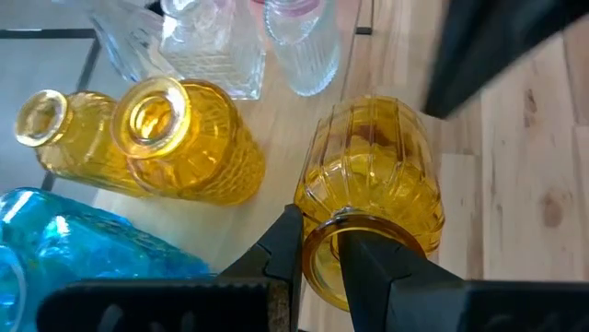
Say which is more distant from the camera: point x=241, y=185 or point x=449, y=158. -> Of the pair point x=241, y=185 and point x=449, y=158, the one farther out is point x=449, y=158.
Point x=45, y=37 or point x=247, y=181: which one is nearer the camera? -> Looking at point x=45, y=37 and point x=247, y=181, the camera sits closer to point x=247, y=181.
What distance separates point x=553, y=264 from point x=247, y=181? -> Going straight from point x=553, y=264 to point x=247, y=181 covers 32.2 cm.
